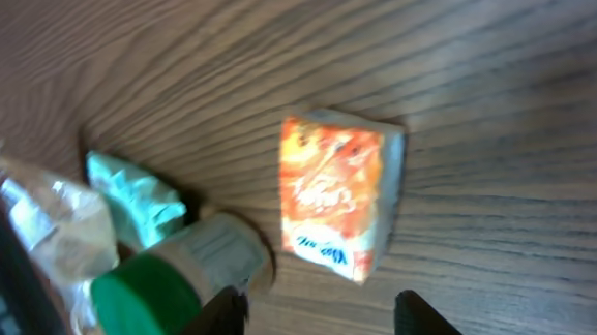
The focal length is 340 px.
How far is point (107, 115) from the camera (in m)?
0.27
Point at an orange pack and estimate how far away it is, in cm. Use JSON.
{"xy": [341, 149], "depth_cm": 14.2}
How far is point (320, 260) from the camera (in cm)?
17.1
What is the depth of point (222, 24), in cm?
18.6
